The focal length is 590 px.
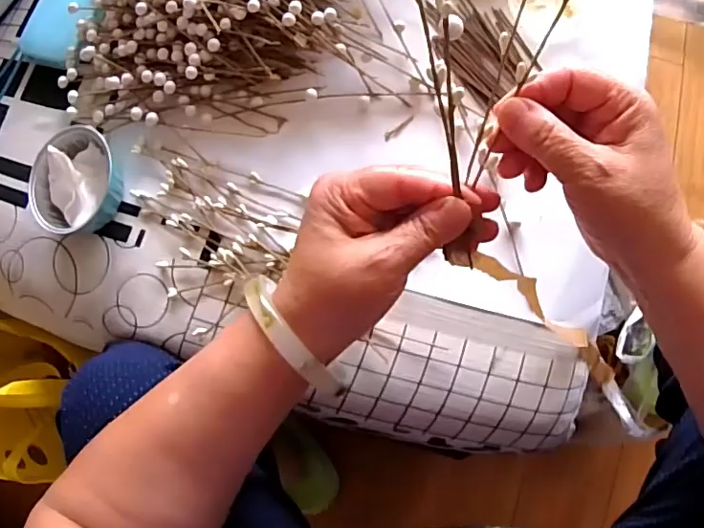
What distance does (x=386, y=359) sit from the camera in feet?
1.29

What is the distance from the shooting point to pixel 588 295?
0.40 meters

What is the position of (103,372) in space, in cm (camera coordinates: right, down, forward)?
(-17.0, 7.5, 36.7)

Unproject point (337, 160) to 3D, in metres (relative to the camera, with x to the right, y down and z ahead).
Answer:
(-0.011, -0.074, 0.424)

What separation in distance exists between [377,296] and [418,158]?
0.17 meters

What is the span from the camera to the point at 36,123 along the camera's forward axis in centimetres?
45.5

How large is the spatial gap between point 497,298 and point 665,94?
2.062 feet

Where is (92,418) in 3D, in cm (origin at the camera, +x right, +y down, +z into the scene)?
(-17.2, 10.2, 34.8)

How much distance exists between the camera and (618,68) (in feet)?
1.35

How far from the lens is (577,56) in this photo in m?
0.42

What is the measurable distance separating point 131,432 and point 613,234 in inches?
10.54

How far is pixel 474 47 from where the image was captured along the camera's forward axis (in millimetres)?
425

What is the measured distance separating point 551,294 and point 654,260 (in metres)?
0.14

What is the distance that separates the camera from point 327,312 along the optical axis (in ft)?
0.93

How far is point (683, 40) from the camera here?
31.71 inches

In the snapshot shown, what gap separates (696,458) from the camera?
332 millimetres
